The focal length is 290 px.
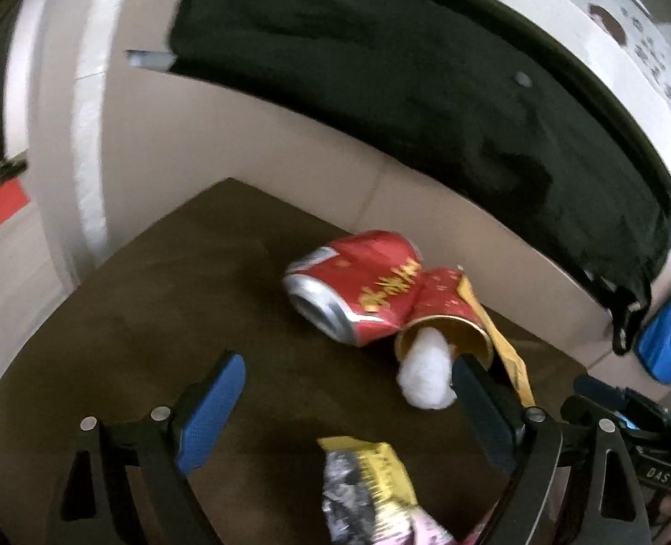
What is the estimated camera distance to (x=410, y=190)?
0.27 metres

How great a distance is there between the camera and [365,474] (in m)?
0.10

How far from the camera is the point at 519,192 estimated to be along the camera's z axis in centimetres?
21.4

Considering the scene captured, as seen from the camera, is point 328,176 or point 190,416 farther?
point 328,176

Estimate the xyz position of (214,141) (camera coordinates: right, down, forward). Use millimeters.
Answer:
(-148, -157, 296)

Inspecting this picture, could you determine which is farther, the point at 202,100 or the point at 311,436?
the point at 202,100

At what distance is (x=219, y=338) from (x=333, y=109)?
0.21m

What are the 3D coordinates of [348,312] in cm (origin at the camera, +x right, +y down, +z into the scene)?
(0.7, 2.2, 15.7)

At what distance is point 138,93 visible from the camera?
11.03 inches

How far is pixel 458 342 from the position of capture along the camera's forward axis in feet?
0.61

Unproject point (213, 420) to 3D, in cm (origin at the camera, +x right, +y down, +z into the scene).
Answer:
(-4.0, 4.7, 7.7)

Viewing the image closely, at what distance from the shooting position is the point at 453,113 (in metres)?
0.20

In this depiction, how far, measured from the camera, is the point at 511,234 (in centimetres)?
25.4

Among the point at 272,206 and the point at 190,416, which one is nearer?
the point at 190,416

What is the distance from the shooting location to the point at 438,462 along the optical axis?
0.15 meters

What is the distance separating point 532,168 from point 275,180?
26.3 centimetres

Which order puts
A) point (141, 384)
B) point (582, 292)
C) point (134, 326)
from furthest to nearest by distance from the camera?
point (582, 292), point (134, 326), point (141, 384)

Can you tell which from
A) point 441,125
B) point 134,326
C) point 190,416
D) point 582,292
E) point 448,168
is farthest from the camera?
point 582,292

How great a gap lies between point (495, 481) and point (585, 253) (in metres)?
0.25

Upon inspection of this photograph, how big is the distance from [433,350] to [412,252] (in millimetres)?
79

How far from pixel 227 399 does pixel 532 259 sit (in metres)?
0.31

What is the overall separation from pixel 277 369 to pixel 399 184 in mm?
202

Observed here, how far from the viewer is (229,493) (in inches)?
4.14
